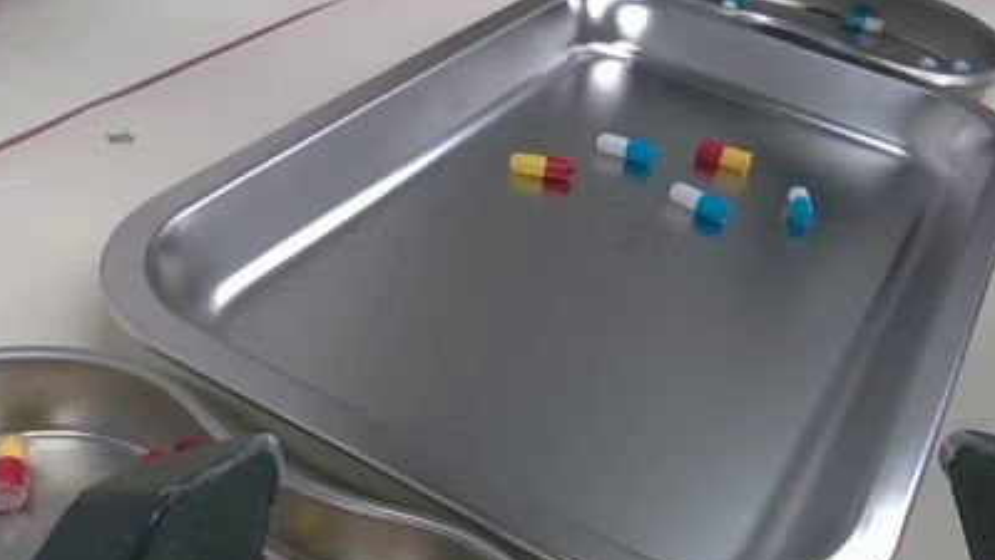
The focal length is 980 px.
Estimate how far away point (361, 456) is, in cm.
20.7
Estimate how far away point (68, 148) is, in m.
0.32
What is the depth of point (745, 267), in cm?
32.4
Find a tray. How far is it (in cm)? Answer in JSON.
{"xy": [690, 419], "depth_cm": 26.5}
